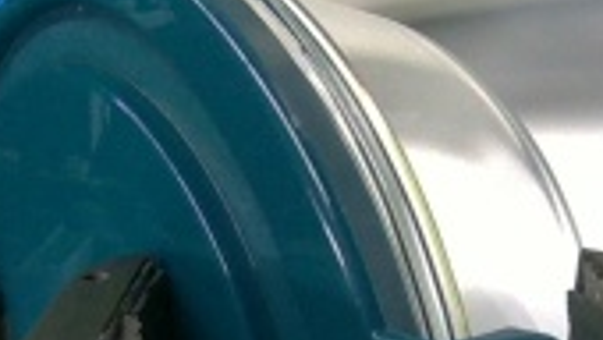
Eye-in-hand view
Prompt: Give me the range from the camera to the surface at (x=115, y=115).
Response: 4.2 inches

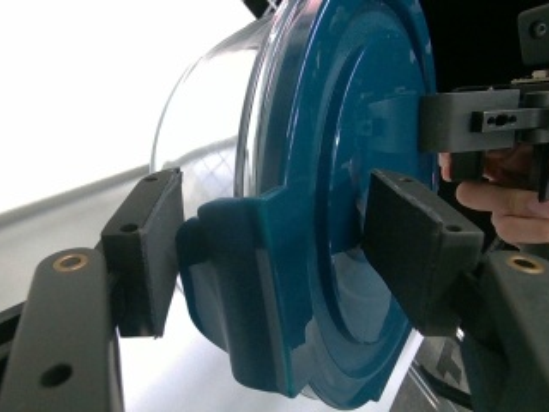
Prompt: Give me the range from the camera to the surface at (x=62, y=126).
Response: 14.6 inches

